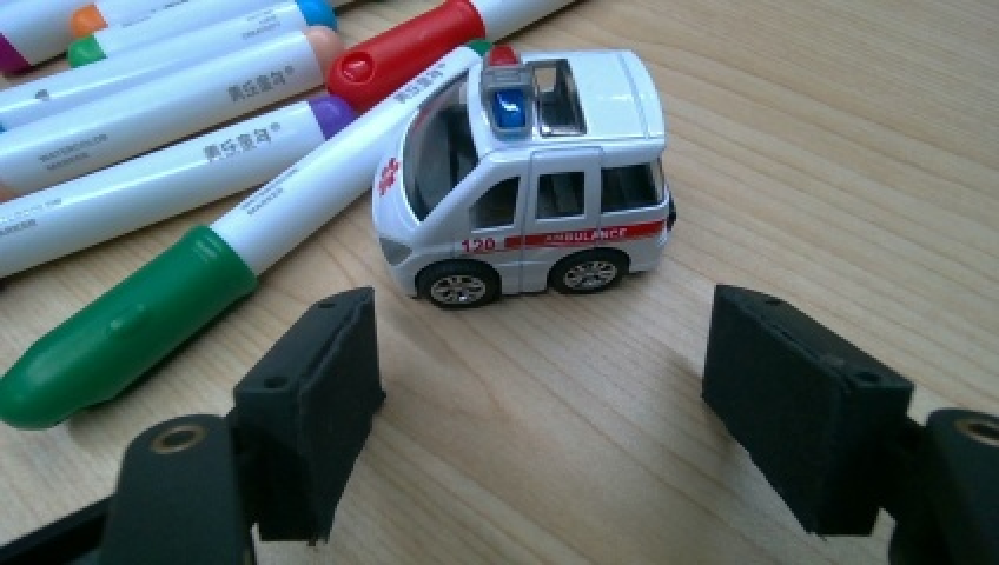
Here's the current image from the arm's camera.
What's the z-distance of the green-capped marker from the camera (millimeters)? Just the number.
98
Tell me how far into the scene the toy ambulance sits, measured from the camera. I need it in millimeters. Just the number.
89
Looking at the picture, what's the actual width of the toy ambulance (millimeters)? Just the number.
58
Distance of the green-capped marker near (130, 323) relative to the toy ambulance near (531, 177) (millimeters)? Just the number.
81
